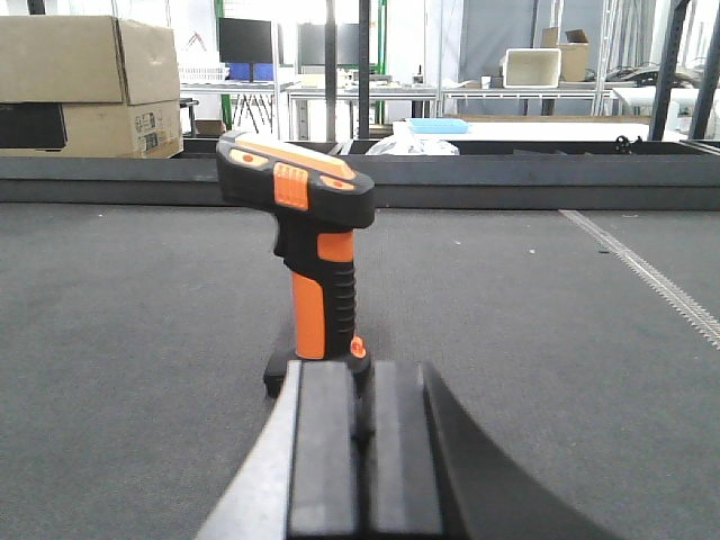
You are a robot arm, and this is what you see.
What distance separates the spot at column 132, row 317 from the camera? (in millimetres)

About 541 millimetres.

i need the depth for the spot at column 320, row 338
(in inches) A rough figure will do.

Approximately 16 inches.

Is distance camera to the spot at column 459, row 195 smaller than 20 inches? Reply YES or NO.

NO

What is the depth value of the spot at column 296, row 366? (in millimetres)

Roughly 114 millimetres from the viewpoint.

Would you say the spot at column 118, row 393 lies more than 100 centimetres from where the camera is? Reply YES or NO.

NO

